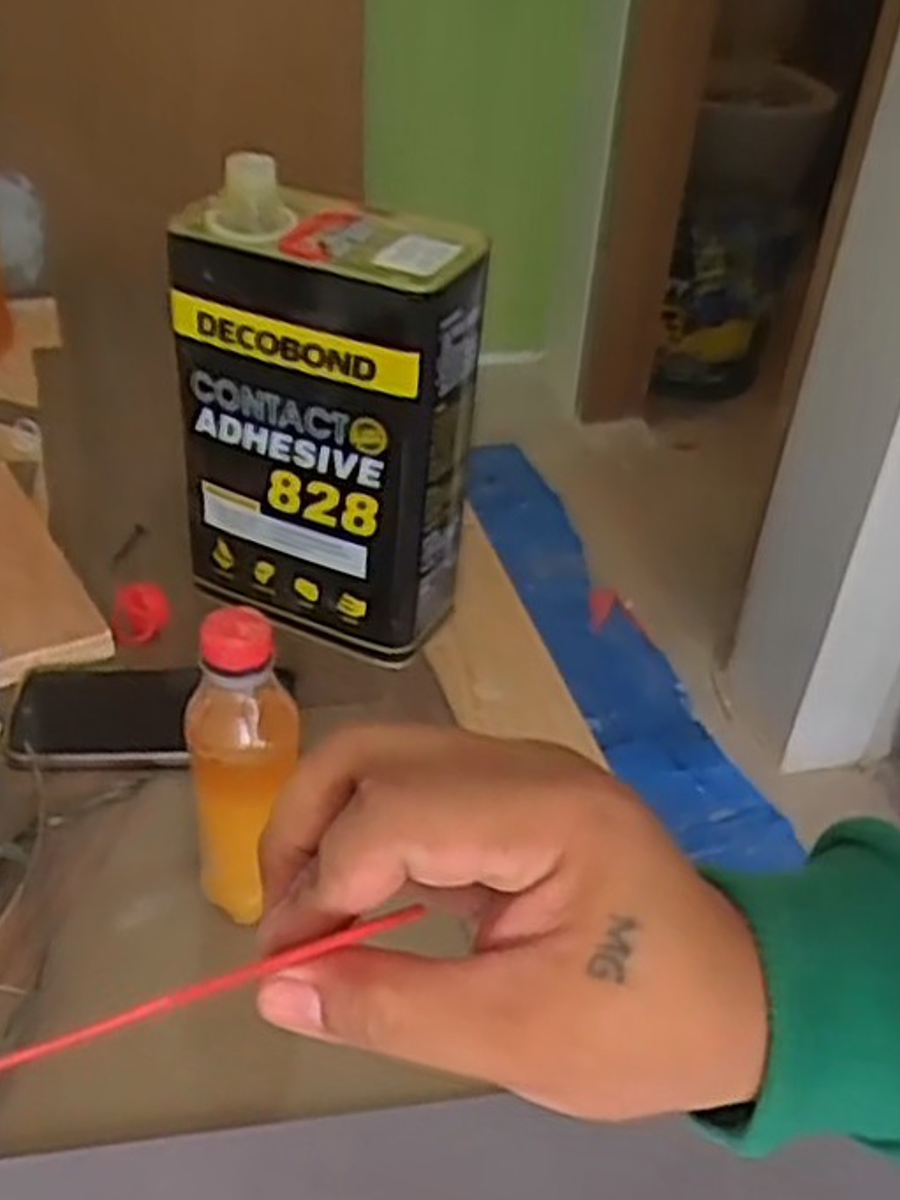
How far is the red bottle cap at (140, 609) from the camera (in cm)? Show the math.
Edges: (139, 580), (139, 645)
True size ≈ 4.2 cm
Apparent size = 645 − 580 = 65 px
Focal length ≈ 1220 px
Depth = focal length × true size / apparent size = 1220 × 4.2 / 65 = 78.8 cm
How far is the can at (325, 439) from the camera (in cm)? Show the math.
Edges: (329, 196), (287, 625)
True size ≈ 25.9 cm
Apparent size = √((329 − 287)² + (625 − 196)²) = 431 px
Depth = focal length × true size / apparent size = 1220 × 25.9 / 431 = 73.3 cm
